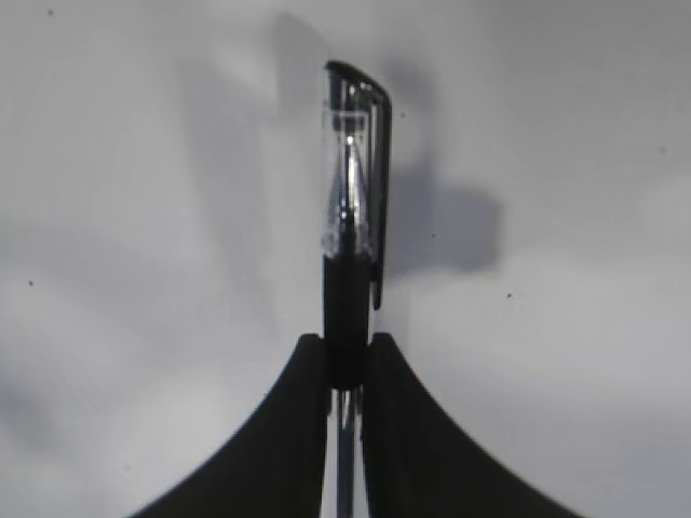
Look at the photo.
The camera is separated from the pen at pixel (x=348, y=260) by 11cm.
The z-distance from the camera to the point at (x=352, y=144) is 10cm.
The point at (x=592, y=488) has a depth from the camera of 16cm.
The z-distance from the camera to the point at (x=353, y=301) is 11cm.
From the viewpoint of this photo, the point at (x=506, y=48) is 13cm away.
